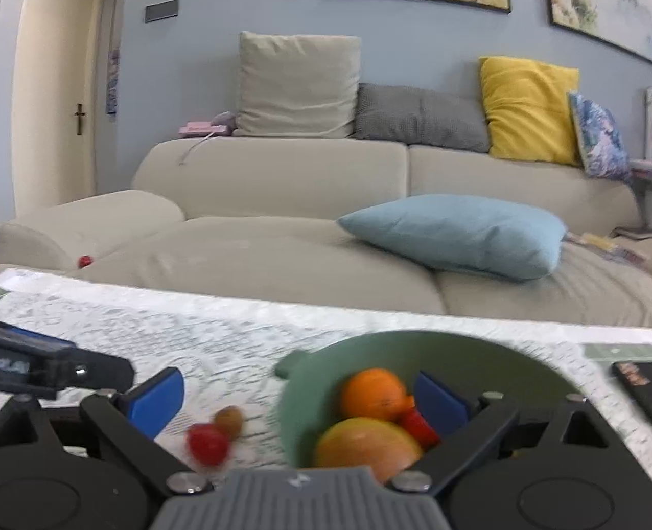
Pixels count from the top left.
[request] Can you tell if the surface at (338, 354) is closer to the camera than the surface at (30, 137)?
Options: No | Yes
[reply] Yes
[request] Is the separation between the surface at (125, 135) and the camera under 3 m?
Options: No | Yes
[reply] Yes
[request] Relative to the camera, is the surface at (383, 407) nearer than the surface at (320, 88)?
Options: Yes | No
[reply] Yes
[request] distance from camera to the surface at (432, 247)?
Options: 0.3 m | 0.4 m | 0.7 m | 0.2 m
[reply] 0.7 m
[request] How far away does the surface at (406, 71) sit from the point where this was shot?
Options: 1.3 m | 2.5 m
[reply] 1.3 m
